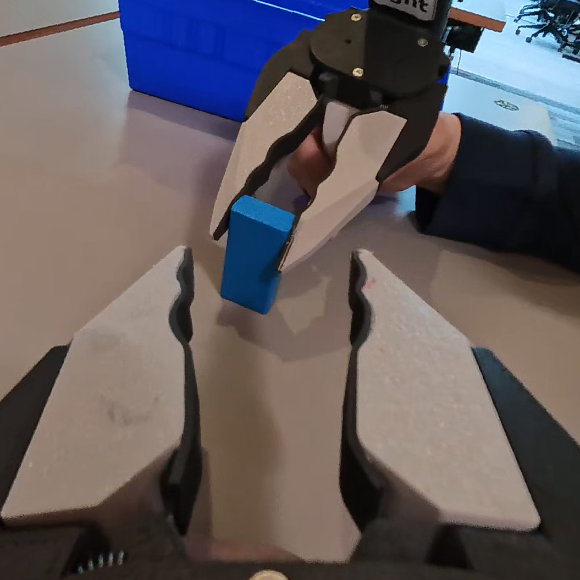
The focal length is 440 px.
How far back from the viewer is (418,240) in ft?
1.109

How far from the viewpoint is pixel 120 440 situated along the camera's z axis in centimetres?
7.1

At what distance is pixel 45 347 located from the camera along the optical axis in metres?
0.200

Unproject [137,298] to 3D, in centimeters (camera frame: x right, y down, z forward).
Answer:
(-3.7, 0.2, 10.5)

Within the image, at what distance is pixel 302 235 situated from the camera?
210 mm

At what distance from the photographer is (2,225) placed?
0.822 feet

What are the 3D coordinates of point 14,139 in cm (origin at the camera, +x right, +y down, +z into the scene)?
(-20.2, -11.1, 31.5)

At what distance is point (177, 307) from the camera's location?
0.337 feet

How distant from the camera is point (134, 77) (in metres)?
0.409

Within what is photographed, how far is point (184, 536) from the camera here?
0.158 m

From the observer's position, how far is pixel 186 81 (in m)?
0.400

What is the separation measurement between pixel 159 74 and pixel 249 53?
3.60 inches

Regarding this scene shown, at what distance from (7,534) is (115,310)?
5.1 centimetres

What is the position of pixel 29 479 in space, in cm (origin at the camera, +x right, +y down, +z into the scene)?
(-3.9, 2.8, 6.5)
